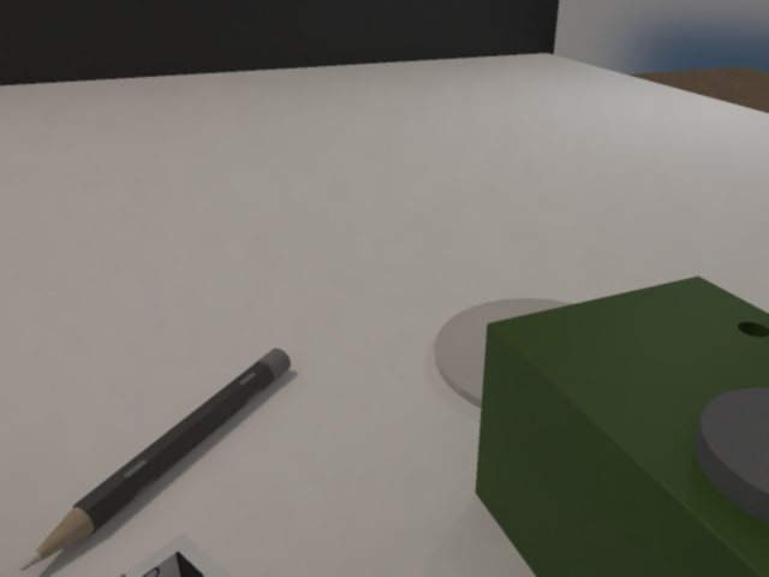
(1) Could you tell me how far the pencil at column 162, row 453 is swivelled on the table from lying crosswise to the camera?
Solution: roughly 61°
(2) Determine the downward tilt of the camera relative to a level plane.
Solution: roughly 27°
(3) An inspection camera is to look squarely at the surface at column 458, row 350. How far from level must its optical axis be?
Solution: roughly 90°
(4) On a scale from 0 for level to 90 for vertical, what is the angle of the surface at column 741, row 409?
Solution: roughly 0°
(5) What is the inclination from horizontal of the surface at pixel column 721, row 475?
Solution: roughly 90°
